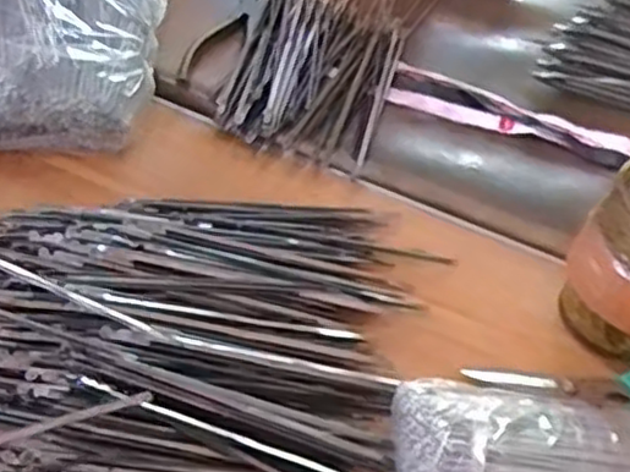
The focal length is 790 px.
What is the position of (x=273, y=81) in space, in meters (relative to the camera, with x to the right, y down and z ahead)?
(-0.032, -0.118, 0.601)

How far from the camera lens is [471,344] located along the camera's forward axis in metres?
0.516

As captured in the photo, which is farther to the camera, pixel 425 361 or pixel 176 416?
pixel 425 361

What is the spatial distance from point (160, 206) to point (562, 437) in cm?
26.7

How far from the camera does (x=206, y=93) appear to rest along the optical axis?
23.25 inches

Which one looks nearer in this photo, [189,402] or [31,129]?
[189,402]

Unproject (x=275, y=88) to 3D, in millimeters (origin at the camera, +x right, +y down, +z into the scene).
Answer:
(-30, -111, 596)

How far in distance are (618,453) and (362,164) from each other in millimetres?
252

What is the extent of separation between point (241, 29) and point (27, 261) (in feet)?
0.955

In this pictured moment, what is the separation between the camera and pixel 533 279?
551 mm

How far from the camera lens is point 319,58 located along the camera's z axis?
636mm

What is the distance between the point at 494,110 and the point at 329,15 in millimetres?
156

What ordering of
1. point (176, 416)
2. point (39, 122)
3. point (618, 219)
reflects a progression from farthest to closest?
point (39, 122)
point (618, 219)
point (176, 416)

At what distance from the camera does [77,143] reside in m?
0.543

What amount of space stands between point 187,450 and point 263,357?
0.234ft

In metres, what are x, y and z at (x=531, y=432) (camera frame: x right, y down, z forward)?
(0.102, 0.094, 0.413)

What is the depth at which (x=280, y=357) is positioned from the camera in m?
0.469

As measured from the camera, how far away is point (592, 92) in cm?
66.8

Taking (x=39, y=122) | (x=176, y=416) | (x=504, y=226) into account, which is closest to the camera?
(x=176, y=416)

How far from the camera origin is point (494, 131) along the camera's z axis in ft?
2.081

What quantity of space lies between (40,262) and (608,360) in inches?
13.55

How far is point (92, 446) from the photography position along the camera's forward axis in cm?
40.8

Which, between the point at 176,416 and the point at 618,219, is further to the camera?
the point at 618,219
